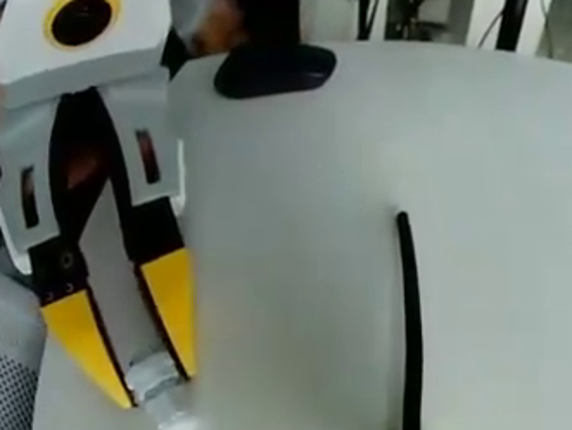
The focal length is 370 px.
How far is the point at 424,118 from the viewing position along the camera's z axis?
9.54 inches

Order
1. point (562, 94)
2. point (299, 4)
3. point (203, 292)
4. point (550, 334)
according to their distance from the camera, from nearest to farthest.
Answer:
point (550, 334), point (203, 292), point (562, 94), point (299, 4)

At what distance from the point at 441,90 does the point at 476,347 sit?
0.718 ft

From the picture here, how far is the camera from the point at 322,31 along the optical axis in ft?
5.243

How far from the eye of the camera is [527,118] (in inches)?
9.28

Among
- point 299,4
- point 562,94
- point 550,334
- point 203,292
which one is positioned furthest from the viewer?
point 299,4

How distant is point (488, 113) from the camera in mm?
242

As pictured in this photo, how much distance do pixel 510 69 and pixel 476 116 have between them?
4.87 inches

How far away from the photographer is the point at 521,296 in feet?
0.451

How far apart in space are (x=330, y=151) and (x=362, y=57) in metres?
0.153

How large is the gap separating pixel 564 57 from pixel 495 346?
117.96 inches

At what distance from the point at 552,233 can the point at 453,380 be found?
105 millimetres

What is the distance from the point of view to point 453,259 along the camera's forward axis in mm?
158

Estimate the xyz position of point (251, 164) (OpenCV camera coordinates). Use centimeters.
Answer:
(-2.2, -3.1, 22.8)

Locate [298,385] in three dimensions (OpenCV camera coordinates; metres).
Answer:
(0.002, 0.065, 0.131)

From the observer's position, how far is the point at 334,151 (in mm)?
226

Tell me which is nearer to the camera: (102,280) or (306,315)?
(306,315)

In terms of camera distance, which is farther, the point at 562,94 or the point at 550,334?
the point at 562,94

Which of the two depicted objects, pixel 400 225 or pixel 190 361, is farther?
pixel 400 225

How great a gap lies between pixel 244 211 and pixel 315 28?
64.82 inches

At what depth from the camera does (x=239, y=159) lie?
0.234 m

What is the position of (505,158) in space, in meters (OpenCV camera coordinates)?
(0.138, -0.041, 0.204)

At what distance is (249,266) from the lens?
0.174 m
